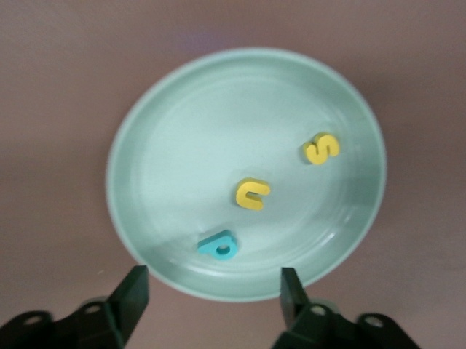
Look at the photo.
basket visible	0
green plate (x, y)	<146, 145>
